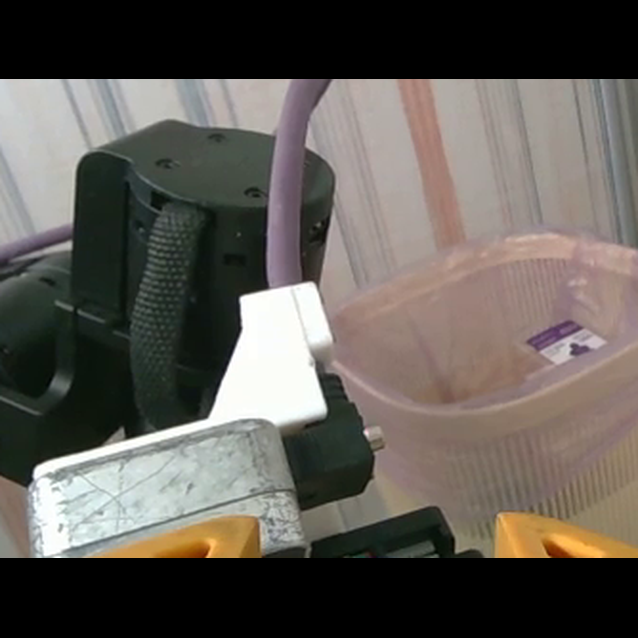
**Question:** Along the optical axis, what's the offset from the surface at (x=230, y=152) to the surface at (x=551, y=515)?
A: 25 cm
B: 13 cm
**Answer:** A

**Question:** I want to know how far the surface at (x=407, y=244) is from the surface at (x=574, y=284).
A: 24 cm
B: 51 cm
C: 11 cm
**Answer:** A

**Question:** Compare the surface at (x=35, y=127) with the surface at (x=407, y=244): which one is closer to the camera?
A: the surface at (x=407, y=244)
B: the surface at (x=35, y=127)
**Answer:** B

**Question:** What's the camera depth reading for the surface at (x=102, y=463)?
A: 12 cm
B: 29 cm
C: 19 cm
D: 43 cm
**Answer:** A

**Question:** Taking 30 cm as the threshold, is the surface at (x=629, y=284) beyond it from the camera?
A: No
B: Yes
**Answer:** B

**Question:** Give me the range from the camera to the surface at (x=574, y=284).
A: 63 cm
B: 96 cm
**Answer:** A

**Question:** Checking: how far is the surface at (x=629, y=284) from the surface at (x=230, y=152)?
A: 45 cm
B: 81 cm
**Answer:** A

